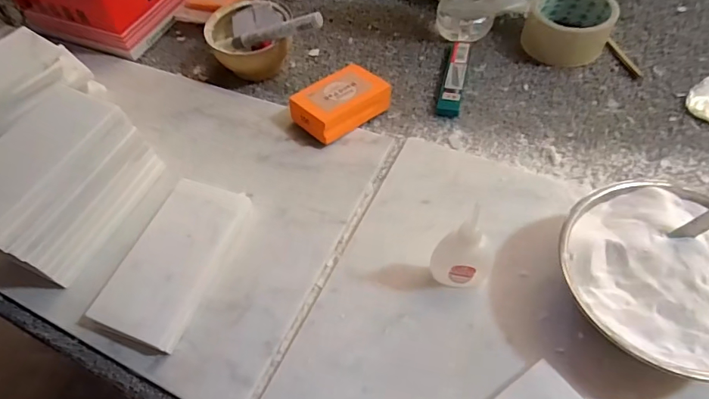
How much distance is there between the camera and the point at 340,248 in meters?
0.406

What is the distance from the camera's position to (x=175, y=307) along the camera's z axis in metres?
0.360

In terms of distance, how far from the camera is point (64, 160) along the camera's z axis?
0.359m

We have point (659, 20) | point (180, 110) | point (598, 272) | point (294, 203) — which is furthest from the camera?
point (659, 20)

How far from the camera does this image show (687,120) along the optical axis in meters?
0.485

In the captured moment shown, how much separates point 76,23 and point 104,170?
29.7 cm

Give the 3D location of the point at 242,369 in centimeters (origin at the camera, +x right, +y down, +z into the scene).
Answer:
(-8.7, 13.2, 34.2)

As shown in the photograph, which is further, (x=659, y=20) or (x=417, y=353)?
(x=659, y=20)

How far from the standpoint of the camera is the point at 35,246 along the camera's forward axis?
356 millimetres

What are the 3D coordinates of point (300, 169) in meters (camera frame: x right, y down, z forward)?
(-0.055, -0.030, 0.461)

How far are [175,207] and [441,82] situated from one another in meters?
0.316

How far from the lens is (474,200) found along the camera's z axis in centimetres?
42.2

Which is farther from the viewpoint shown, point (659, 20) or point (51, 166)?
point (659, 20)

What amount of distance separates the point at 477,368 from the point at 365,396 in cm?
8.5

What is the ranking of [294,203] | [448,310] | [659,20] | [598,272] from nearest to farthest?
[598,272] → [448,310] → [294,203] → [659,20]

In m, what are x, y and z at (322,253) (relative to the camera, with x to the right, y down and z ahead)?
(-0.029, 0.048, 0.403)

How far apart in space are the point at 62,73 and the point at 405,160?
369 millimetres

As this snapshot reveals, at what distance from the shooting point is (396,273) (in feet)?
1.262

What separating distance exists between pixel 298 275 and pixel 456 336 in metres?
0.138

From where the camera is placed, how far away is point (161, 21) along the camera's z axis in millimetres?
608

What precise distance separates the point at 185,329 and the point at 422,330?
0.626ft

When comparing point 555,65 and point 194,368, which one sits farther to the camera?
point 555,65

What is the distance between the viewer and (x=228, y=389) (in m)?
0.333
